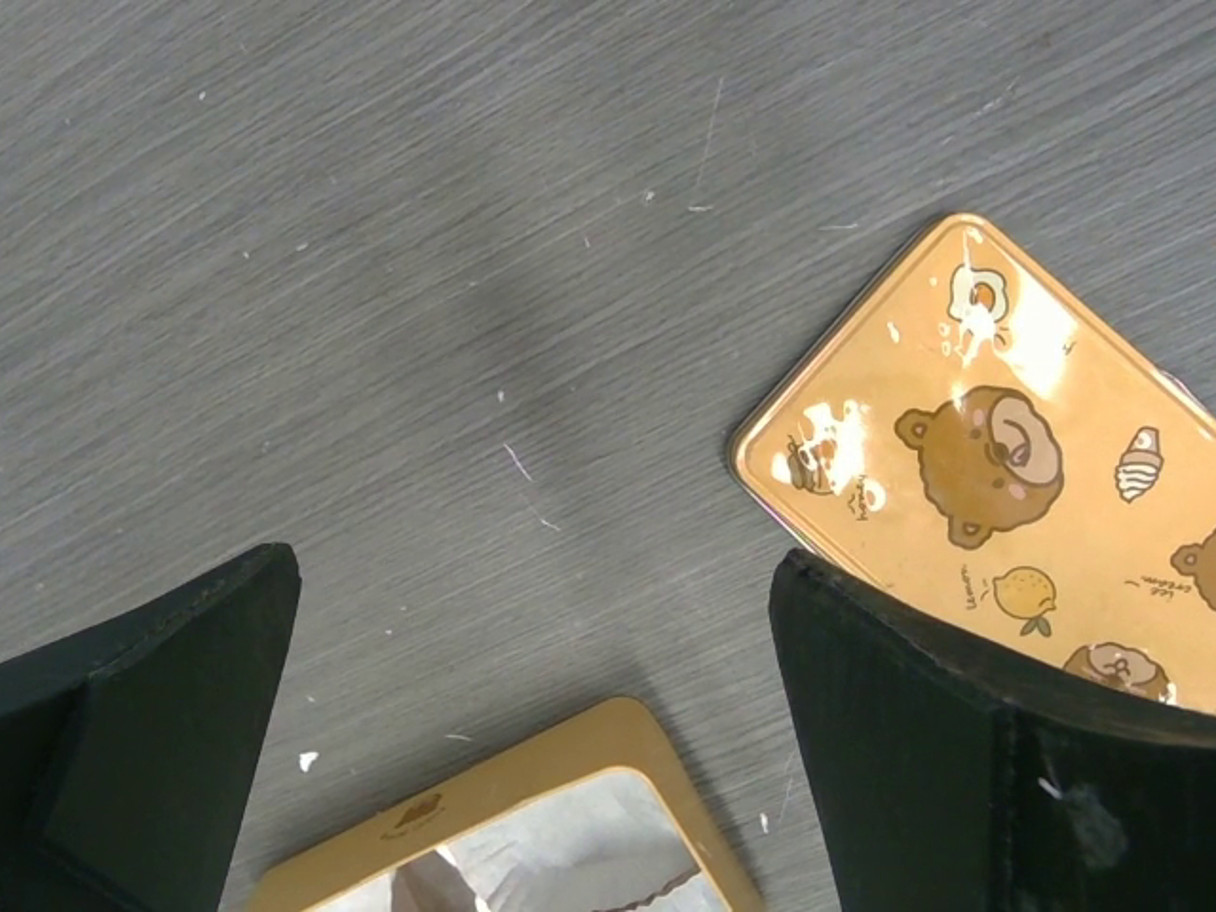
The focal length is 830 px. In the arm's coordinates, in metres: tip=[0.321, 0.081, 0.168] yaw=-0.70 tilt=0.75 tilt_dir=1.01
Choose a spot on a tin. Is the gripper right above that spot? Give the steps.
Tin: at (510, 789)
Going straight down, the gripper lands at: (587, 461)
Gap right in the image ≈ -0.024 m
Gap up in the image ≈ -0.113 m
Image right, in the arm's axes = (cos(yaw), sin(yaw)) = (cos(-0.70), sin(-0.70)) = (0.765, -0.644)
Image up, in the arm's axes = (-sin(yaw), cos(yaw)) = (0.644, 0.765)
Move = gap right × image right + gap up × image up = -0.024 × (0.765, -0.644) + (-0.113) × (0.644, 0.765) = (-0.091, -0.071) m
Target = tip + move = (0.321, 0.081) + (-0.091, -0.071) = (0.230, 0.010) m
Length of the move = √((-0.091)² + (-0.071)²) = 0.115 m
Lined up (within 0.02 m)? 0.115 ≥ 0.02, so no
